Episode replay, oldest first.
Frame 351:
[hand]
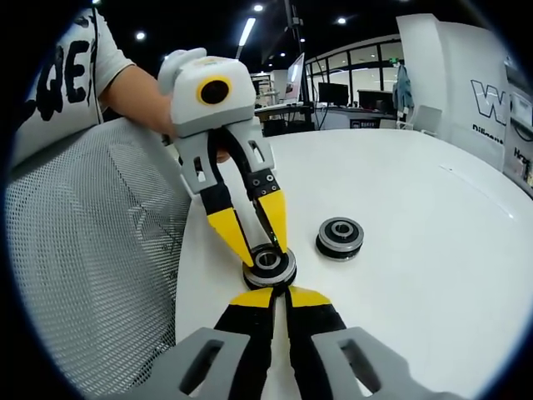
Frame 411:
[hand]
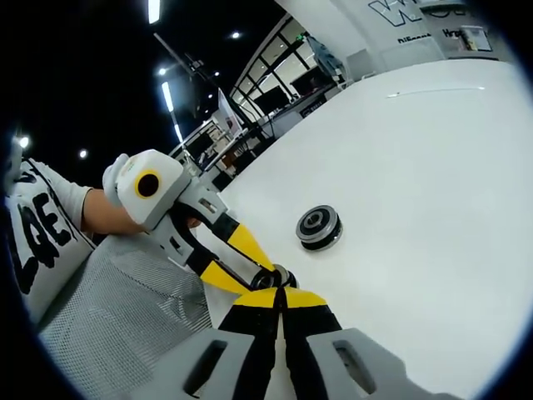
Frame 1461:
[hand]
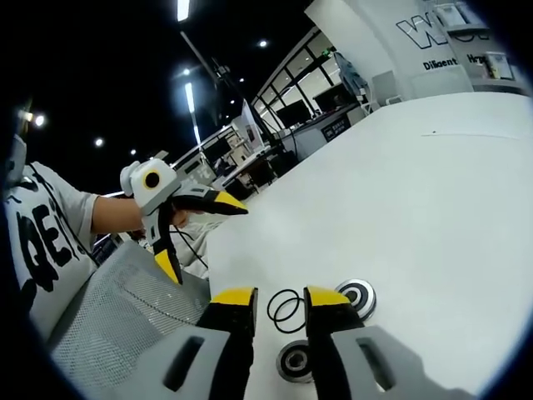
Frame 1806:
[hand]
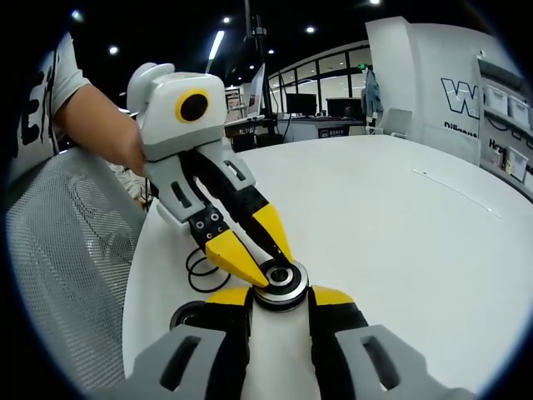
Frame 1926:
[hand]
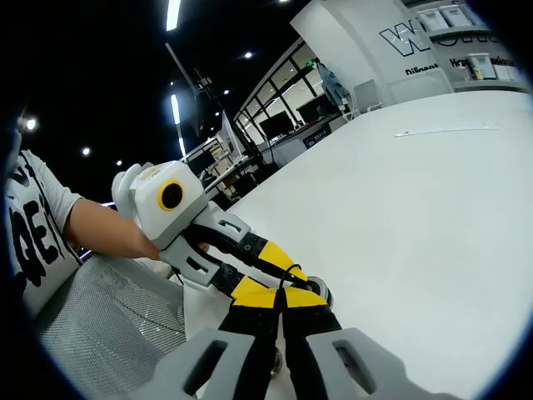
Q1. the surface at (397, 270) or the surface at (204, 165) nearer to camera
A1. The surface at (397, 270)

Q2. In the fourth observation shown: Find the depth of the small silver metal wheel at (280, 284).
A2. 116 mm

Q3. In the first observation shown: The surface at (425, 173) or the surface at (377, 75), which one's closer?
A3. The surface at (425, 173)

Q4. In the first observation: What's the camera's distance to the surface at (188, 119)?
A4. 100 mm

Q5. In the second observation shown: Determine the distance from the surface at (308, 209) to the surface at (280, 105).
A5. 2733 mm

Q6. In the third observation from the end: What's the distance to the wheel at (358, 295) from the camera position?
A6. 124 mm

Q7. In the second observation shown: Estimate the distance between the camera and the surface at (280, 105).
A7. 2459 mm

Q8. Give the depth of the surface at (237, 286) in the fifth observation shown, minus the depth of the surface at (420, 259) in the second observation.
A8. 46 mm

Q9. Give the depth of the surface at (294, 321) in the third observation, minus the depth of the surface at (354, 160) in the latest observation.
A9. -212 mm

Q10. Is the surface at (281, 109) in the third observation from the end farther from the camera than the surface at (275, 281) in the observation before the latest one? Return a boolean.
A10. True

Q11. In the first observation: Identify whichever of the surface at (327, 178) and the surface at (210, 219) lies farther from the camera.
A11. The surface at (327, 178)

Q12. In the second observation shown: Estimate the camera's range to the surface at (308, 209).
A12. 216 mm

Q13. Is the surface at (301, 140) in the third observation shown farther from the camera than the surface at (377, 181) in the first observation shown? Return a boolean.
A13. True

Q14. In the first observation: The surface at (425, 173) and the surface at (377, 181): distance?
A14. 156 mm

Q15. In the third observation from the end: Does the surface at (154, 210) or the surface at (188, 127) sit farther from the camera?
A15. The surface at (188, 127)

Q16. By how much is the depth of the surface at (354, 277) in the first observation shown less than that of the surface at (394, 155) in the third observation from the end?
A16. 187 mm

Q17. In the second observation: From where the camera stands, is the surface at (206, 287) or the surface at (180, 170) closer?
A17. The surface at (180, 170)

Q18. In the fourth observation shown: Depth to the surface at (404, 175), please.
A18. 316 mm

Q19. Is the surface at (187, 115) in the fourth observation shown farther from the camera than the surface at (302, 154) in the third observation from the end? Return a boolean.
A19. False

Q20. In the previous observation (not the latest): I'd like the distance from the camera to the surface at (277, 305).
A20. 110 mm

